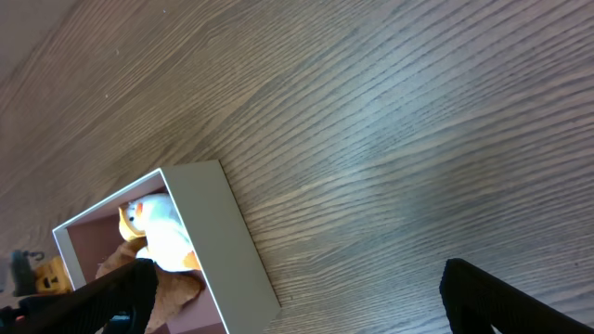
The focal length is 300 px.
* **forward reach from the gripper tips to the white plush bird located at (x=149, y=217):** 8 inches
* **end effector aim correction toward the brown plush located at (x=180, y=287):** 5 inches to the left; 8 inches down
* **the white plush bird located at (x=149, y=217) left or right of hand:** Left
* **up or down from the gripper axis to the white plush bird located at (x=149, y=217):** Down
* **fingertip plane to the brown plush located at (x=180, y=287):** 8 inches
